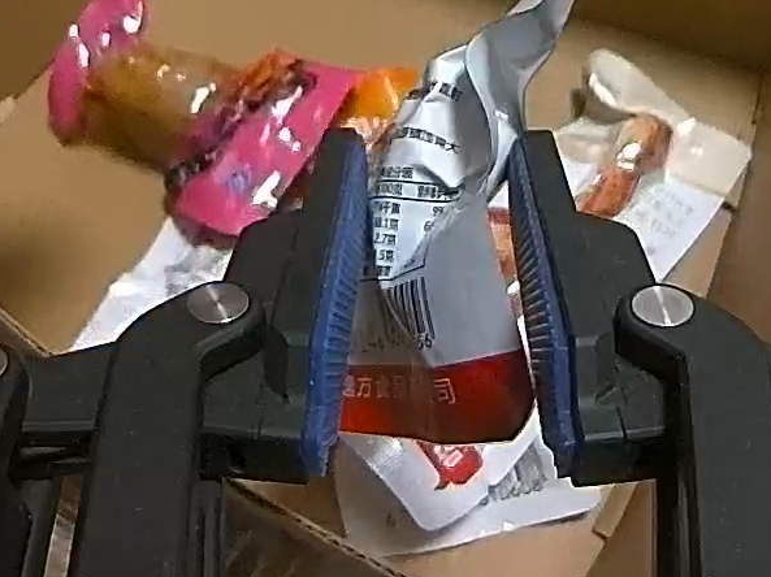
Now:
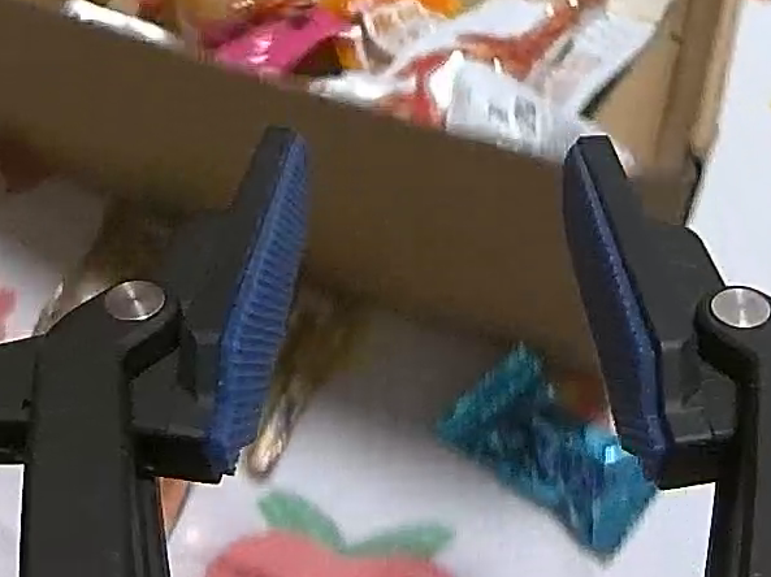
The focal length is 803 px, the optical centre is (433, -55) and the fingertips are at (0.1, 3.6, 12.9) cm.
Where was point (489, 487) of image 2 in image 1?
out of view
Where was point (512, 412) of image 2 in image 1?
out of view
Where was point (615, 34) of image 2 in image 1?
[671, 207]
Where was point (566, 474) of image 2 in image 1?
out of view
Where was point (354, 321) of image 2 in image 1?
[301, 573]
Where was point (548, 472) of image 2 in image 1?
out of view
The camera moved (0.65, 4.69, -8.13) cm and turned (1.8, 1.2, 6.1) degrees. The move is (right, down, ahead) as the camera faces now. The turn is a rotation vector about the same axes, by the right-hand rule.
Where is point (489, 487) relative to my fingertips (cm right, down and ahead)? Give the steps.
Same point in image 1: out of view, so can't triangulate
Depth by eye ~ 19.4 cm
Right of the camera ~ 1.6 cm
Down from the camera ~ 15.7 cm
From the fingertips = (right, down, depth) - fingertips = (1.6, 15.7, 19.4) - (0.1, 3.6, 12.9) = (1.5, 12.1, 6.5) cm
Between the fingers? no
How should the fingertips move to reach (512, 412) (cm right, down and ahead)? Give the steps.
Same point in image 1: out of view, so can't triangulate
Depth by eye ~ 20.3 cm
Right of the camera ~ 2.3 cm
Down from the camera ~ 13.5 cm
From the fingertips = (right, down, depth) - fingertips = (2.3, 13.5, 20.3) - (0.1, 3.6, 12.9) = (2.2, 9.9, 7.4) cm
Between the fingers? no
